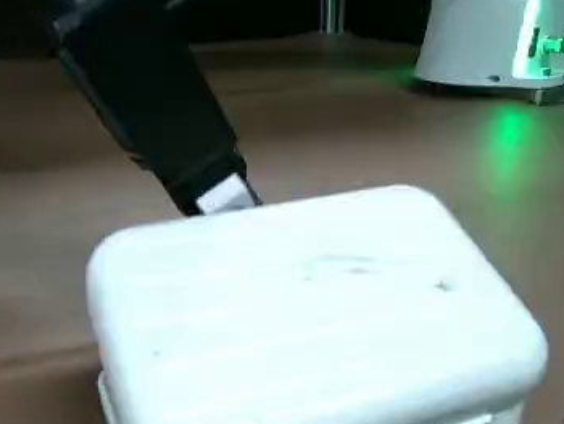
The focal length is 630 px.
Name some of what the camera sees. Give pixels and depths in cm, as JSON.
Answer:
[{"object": "box", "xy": [313, 344], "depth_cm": 14.3}]

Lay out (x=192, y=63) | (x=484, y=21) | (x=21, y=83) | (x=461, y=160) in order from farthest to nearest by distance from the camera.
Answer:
(x=21, y=83)
(x=484, y=21)
(x=461, y=160)
(x=192, y=63)

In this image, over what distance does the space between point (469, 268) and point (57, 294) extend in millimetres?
180

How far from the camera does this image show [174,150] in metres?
0.192

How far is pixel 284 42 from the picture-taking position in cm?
121.0

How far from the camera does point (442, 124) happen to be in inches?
22.15

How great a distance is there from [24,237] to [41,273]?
1.98 inches

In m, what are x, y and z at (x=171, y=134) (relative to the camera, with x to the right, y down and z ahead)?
(-0.033, -0.023, 0.191)

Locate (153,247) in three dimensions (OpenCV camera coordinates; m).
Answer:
(-0.033, 0.009, 0.161)

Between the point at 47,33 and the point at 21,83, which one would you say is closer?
the point at 47,33

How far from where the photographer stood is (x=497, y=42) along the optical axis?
0.652 m

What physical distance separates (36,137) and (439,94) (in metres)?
0.419

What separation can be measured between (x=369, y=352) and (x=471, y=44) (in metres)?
0.579

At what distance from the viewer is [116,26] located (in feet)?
0.583

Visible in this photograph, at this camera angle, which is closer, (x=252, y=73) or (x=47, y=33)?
(x=47, y=33)

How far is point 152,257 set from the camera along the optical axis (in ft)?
0.520

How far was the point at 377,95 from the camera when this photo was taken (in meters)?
0.690

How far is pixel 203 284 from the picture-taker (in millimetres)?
153
